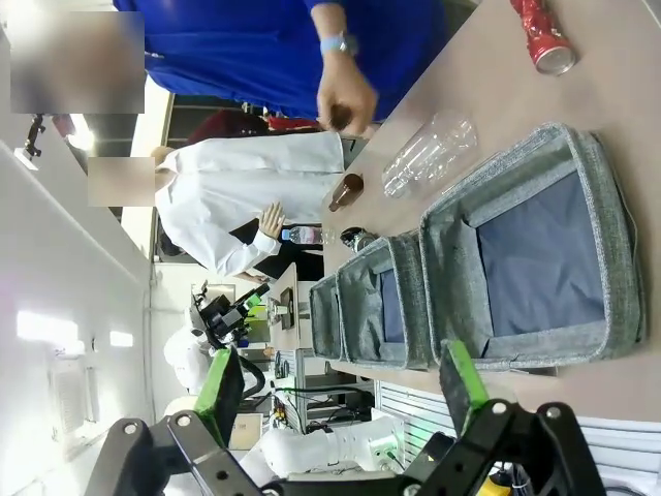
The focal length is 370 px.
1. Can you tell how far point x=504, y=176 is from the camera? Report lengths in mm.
387 mm
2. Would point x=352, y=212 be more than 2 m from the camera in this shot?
no
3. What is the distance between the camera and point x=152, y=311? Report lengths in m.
5.448 m
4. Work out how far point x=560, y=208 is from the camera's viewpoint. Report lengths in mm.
359 mm
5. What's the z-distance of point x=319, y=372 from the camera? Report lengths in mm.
3086 mm
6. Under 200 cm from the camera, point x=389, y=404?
yes
